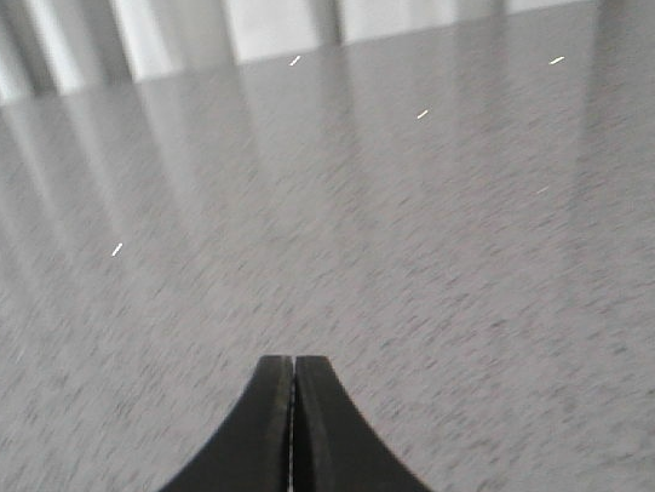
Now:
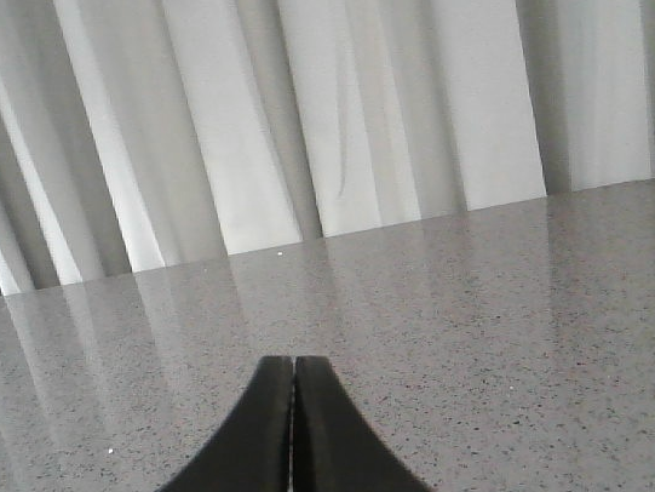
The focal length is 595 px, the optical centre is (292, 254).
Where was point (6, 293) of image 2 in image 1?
[4, 102]
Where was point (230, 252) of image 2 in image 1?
[241, 57]
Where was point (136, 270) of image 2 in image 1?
[140, 76]
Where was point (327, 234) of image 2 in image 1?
[348, 37]
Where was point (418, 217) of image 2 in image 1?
[451, 19]
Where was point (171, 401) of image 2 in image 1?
[182, 201]
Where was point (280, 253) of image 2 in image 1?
[294, 61]
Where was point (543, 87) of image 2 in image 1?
out of view
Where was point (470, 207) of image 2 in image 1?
[512, 9]
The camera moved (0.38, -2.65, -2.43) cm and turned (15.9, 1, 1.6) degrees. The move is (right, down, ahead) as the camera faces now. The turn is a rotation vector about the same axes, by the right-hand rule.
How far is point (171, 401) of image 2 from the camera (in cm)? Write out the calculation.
Same point in image 1: (182, 201)
Lens distortion: small
Without the rotation = (182, 201) rotated by (-15.9, -1, -1.6) degrees = (170, 371)
Shift in y = 371 - 401 = -30 px
Pixels from centre = 371 - 254 = 117 px
Depth = (focal length * move down - pixels from centre * move ahead) / shift = (595 * (-2.65) - 117 * (-2.43)) / (-30) = (-1576.75 - (-284.31)) / (-30) = -1292.44 / (-30) = 43.1 cm
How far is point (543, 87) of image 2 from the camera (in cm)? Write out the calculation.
Same point in image 1: out of view, so can't triangulate
Estimated depth: about 71.6 cm
